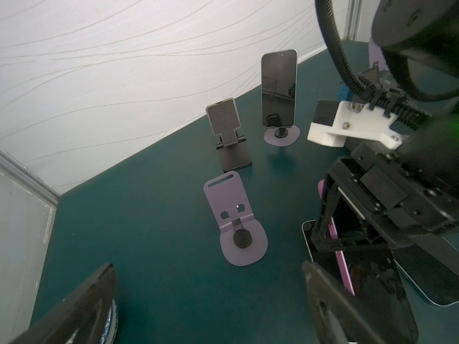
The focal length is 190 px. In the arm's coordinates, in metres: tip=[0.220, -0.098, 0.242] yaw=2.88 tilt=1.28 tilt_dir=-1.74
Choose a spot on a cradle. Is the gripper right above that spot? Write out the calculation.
Cradle: pixel (280, 138)
Going straight down, the gripper lands at: (262, 339)
Offset right in the image: about 0.121 m
Offset up in the image: about 0.356 m
Image right, in the arm's axes = (cos(yaw), sin(yaw)) = (cos(2.88), sin(2.88)) = (-0.966, 0.259)
Image up, in the arm's axes = (-sin(yaw), cos(yaw)) = (-0.259, -0.966)
Move = offset right * image right + offset up * image up = 0.121 * (-0.966, 0.259) + 0.356 * (-0.259, -0.966) = (-0.209, -0.313) m
Goal = tip + move = (0.220, -0.098) + (-0.209, -0.313) = (0.011, -0.411) m
Distance to move = sqrt((-0.209)^2 + (-0.313)^2) = 0.376 m
Lined up (within 0.02 m)? 0.376 >= 0.02, so no
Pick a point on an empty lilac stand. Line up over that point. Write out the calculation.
Empty lilac stand: pixel (235, 217)
Going straight down, the gripper lands at: (262, 339)
Offset right in the image: about -0.008 m
Offset up in the image: about 0.138 m
Image right, in the arm's axes = (cos(yaw), sin(yaw)) = (cos(2.88), sin(2.88)) = (-0.966, 0.259)
Image up, in the arm's axes = (-sin(yaw), cos(yaw)) = (-0.259, -0.966)
Move = offset right * image right + offset up * image up = -0.008 * (-0.966, 0.259) + 0.138 * (-0.259, -0.966) = (-0.028, -0.135) m
Goal = tip + move = (0.220, -0.098) + (-0.028, -0.135) = (0.192, -0.233) m
Distance to move = sqrt((-0.028)^2 + (-0.135)^2) = 0.138 m
Lined up to begin with (within 0.02 m)? 0.138 >= 0.02, so no
